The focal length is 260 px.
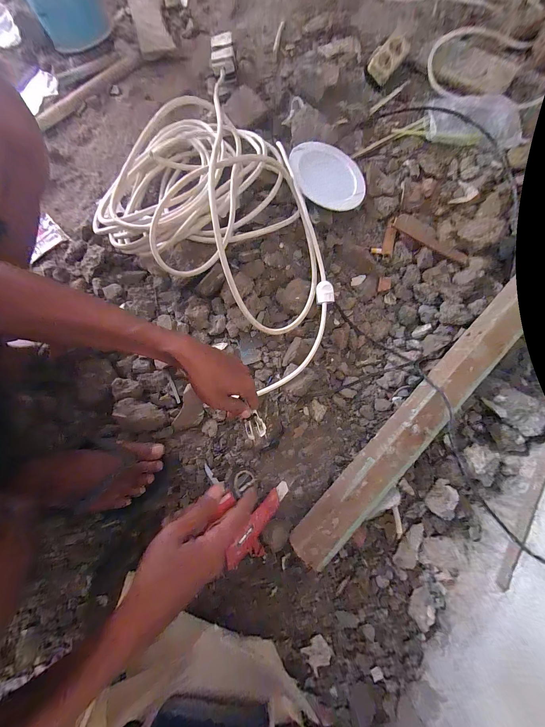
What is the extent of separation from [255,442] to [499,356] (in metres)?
0.451

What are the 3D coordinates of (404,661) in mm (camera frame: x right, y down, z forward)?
(199, 448, 384)

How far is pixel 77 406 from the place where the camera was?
498mm

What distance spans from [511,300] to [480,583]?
18.07 inches

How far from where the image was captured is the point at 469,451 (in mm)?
453

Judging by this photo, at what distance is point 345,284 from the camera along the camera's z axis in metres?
0.566

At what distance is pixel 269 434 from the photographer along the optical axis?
477mm

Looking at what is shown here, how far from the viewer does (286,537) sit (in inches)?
16.98

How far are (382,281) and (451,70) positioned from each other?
567 millimetres

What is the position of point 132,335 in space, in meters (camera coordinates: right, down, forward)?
(-0.153, -0.030, 0.279)

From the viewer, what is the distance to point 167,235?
0.508 metres

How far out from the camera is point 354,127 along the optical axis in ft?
2.080

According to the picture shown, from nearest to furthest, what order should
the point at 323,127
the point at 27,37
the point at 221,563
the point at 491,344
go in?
the point at 221,563 → the point at 491,344 → the point at 323,127 → the point at 27,37

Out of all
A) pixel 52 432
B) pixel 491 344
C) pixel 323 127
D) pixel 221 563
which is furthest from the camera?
pixel 323 127

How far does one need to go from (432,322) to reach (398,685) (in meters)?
0.600

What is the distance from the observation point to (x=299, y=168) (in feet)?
1.754

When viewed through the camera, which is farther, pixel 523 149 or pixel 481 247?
pixel 523 149

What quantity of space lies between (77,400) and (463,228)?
879mm

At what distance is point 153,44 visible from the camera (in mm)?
727

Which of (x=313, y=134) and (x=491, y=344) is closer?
(x=491, y=344)

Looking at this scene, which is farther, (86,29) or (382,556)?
(86,29)

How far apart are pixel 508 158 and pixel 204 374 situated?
2.772 ft

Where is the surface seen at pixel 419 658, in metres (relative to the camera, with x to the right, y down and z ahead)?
(0.218, 0.439, 0.380)
